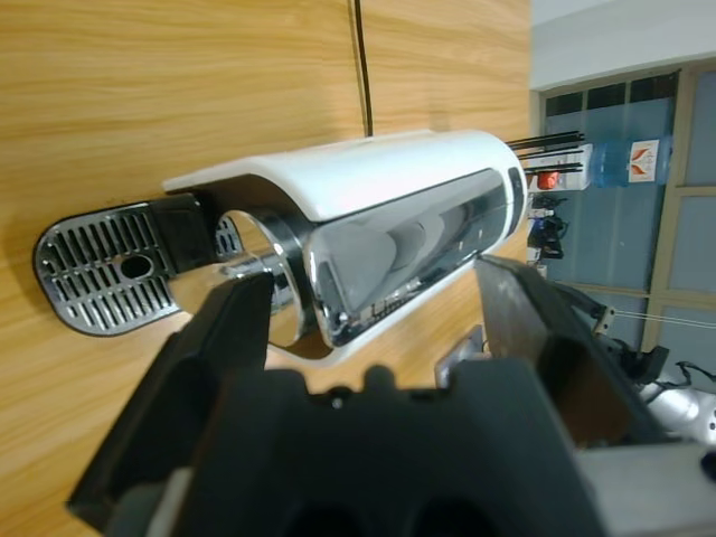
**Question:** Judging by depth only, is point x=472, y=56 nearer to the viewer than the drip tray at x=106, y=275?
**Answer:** No

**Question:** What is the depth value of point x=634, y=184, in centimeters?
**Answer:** That's 250.1 cm.

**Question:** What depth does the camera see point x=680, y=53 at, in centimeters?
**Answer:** Roughly 188.4 cm from the viewpoint.

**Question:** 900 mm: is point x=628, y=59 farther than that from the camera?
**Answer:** Yes

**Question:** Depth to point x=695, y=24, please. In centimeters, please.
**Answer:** 178.0 cm from the camera.

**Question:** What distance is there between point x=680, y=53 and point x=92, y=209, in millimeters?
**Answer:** ~2989 mm

